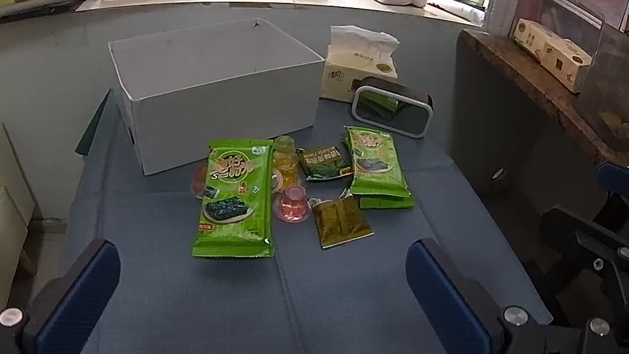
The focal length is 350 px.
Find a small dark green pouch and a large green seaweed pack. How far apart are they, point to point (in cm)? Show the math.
Small dark green pouch: pixel (322, 161), depth ≈ 48.2 cm
Large green seaweed pack: pixel (234, 198), depth ≈ 37.9 cm
Difference across the image ≈ 11.9 cm
Depth difference = 48.2 - 37.9 = 10.3 cm
Total distance = √(difference across the image² + depth difference²) = √(11.9² + 10.3²) = 15.7 cm
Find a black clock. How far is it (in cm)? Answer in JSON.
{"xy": [391, 110], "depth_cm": 56.4}
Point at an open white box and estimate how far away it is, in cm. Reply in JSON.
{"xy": [215, 100], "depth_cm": 44.4}
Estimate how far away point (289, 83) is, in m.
0.49
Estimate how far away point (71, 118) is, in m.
0.78
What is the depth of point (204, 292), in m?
0.33
